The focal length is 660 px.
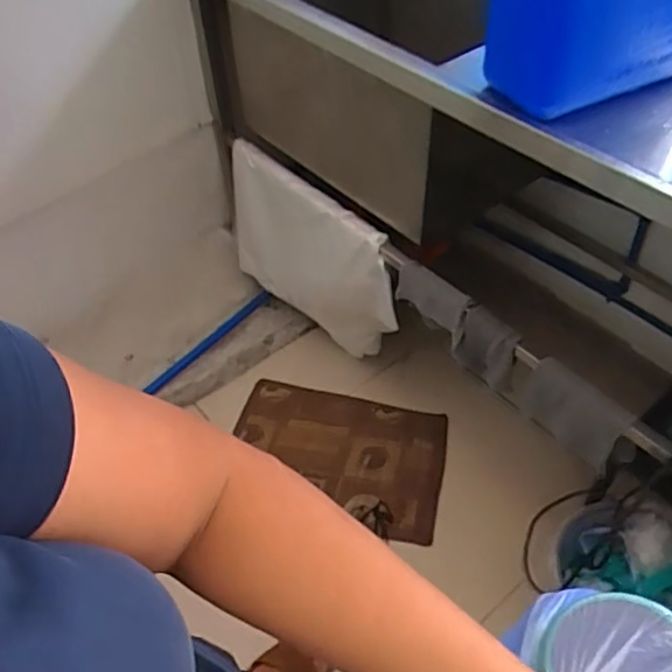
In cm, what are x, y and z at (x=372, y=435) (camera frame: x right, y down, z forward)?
(8.8, 24.0, 158.5)

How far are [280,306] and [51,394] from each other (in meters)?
1.493

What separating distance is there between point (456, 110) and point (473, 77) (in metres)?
0.104

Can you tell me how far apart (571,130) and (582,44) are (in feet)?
0.370

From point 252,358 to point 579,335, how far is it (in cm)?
86.9

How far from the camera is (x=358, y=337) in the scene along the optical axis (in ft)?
5.257

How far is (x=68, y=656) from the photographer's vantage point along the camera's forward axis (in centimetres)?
19.4

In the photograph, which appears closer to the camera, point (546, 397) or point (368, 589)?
point (368, 589)

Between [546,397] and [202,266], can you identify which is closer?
[546,397]

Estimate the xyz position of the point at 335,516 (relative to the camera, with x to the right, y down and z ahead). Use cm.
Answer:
(0.0, 9.5, 34.7)

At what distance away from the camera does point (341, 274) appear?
1.408 m

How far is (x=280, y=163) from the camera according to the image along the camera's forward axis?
143.7cm

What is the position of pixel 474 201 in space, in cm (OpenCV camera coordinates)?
(29.1, -28.4, 139.1)

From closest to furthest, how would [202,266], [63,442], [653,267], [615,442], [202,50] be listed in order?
[63,442], [615,442], [202,50], [653,267], [202,266]

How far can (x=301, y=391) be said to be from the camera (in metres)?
1.679

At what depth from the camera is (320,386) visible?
5.543 feet

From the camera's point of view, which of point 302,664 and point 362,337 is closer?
point 302,664

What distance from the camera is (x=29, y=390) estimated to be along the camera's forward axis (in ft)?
0.806

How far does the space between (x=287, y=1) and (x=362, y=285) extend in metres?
0.552

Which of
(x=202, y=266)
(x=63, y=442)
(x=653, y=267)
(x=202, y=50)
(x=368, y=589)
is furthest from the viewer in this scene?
(x=202, y=266)

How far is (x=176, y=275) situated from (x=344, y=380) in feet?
1.632

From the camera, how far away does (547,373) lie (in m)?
1.127

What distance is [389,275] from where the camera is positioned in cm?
132.6
